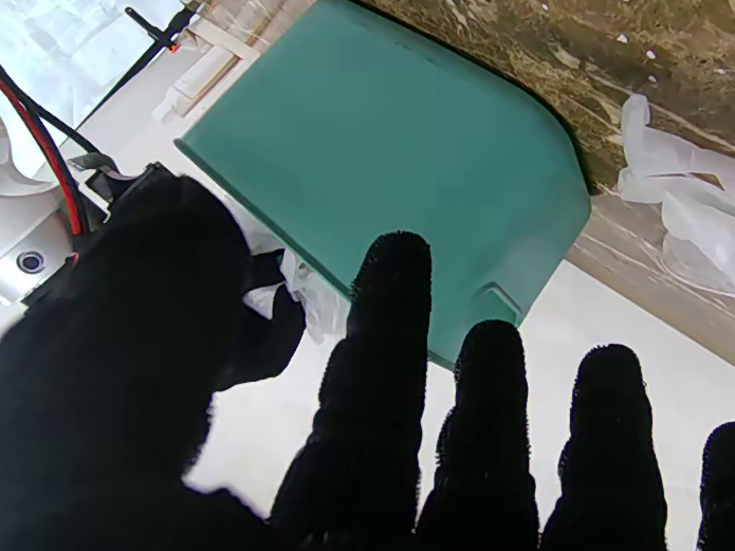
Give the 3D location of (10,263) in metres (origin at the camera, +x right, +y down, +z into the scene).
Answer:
(-0.194, -0.007, 0.345)

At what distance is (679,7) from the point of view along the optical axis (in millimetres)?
171

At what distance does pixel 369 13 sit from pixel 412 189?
0.14 metres

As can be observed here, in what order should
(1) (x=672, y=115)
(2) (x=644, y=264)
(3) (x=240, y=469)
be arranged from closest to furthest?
(1) (x=672, y=115) → (2) (x=644, y=264) → (3) (x=240, y=469)

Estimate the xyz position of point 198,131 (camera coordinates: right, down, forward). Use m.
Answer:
(-0.105, -0.092, 0.381)

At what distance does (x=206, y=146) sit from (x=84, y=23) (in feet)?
7.00

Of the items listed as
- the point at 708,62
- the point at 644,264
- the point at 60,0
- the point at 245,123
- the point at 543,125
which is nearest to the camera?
the point at 708,62

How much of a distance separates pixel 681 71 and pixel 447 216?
0.13m

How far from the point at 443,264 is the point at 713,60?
6.08 inches

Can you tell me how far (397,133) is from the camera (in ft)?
1.04

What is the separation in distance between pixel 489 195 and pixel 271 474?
54.1cm

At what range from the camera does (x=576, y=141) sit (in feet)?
1.04

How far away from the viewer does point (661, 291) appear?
469 mm

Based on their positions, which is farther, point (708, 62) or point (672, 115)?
point (672, 115)

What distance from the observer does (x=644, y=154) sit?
0.23m

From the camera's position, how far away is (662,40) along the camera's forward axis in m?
0.19

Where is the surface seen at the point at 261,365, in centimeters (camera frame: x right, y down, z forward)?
(-6.9, 6.0, 40.3)

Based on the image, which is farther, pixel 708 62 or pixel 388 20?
pixel 388 20

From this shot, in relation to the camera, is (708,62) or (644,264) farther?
(644,264)

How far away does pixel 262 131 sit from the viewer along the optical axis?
35.7cm

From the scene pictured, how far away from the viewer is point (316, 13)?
377 mm

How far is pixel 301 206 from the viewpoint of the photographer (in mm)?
321

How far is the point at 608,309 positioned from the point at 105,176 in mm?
497
